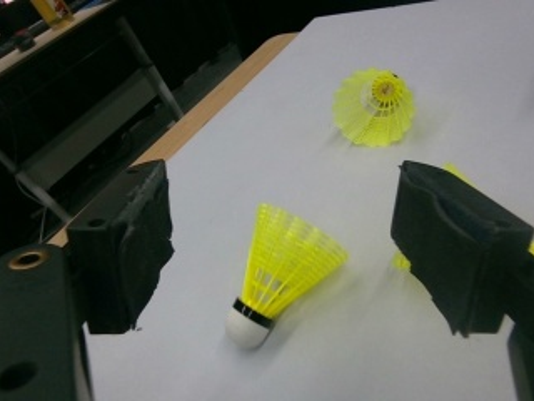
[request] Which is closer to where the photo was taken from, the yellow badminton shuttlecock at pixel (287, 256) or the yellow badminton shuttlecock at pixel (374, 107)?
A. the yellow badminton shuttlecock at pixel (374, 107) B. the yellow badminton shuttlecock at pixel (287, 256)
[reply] B
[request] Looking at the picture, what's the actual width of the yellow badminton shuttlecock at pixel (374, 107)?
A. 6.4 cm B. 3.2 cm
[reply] A
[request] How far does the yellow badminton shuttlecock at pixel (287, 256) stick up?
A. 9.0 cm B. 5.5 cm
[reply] B
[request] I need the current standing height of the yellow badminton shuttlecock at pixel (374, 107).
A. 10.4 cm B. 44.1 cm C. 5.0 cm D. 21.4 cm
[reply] C
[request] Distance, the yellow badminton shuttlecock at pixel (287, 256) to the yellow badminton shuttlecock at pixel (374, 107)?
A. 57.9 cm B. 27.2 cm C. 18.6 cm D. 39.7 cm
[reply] C
